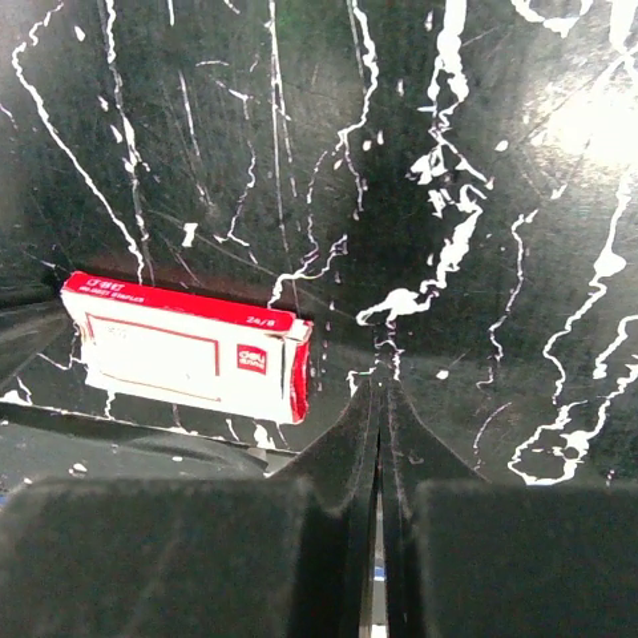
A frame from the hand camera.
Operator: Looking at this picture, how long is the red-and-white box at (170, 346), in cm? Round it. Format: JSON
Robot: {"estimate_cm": 7}
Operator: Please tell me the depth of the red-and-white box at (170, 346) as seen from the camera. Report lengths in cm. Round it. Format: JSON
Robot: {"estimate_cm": 16}
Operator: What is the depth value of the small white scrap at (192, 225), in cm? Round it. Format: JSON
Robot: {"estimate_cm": 14}
